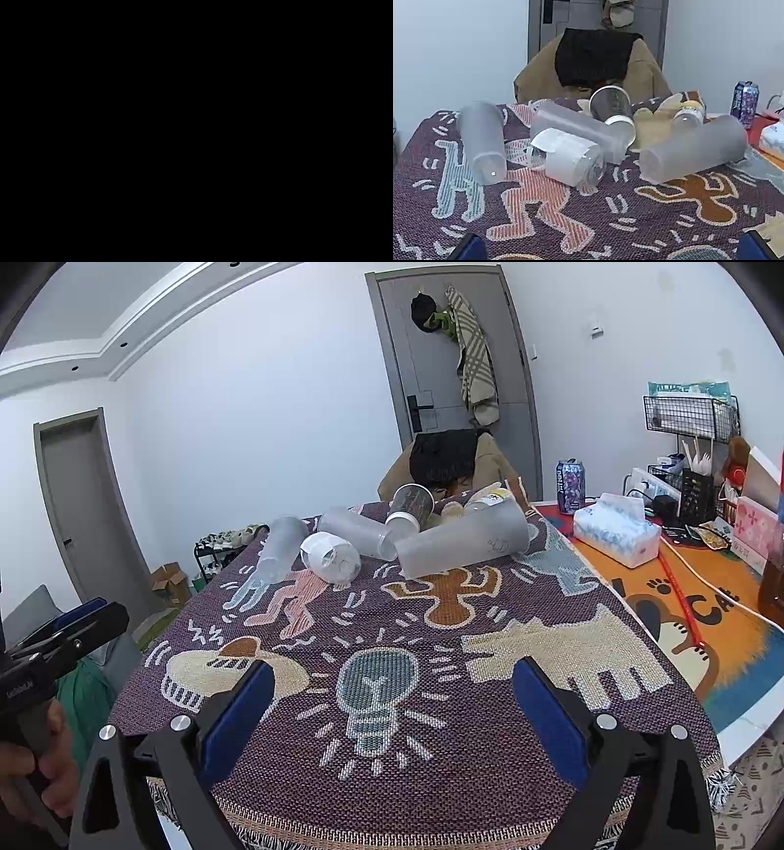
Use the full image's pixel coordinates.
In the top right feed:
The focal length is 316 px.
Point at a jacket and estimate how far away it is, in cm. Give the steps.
Pixel: (595, 65)
Edge pixels: (555, 55), (629, 61)
Apparent size = √((629 - 555)² + (61 - 55)²) = 74 px
True size ≈ 29.0 cm
Distance from the camera = focal length · true size / apparent size = 316 · 29.0 / 74 = 123.8 cm
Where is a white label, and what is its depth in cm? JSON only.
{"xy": [567, 157], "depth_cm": 42.6}
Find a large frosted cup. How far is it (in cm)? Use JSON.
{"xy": [693, 149], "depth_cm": 48.6}
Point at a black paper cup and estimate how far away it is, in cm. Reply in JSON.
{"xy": [614, 109], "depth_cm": 59.1}
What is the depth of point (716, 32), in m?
1.528
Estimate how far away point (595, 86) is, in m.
1.203
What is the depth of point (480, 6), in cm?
158.1
